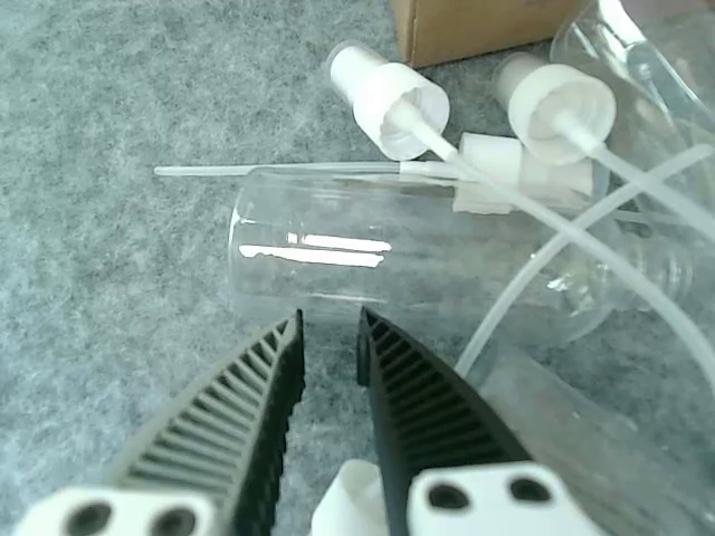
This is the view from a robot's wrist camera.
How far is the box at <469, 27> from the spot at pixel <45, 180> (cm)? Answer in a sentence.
The straight-line distance between the box at <469, 27> and the spot at pixel <45, 180> is 14 centimetres.
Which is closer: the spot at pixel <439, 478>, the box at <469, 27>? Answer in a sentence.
Of the spot at pixel <439, 478> and the box at <469, 27>, nearest the camera position is the spot at pixel <439, 478>.
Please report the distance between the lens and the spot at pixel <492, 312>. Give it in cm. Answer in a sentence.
The spot at pixel <492, 312> appears at a camera distance of 13 centimetres.
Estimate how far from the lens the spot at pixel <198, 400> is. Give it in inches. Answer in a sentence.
From the viewpoint of this photo, the spot at pixel <198, 400> is 4 inches away.
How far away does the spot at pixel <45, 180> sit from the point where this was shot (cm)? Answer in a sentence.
The z-distance from the camera to the spot at pixel <45, 180> is 16 centimetres.
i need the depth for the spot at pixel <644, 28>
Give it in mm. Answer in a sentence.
The camera sees the spot at pixel <644, 28> at a depth of 145 millimetres.
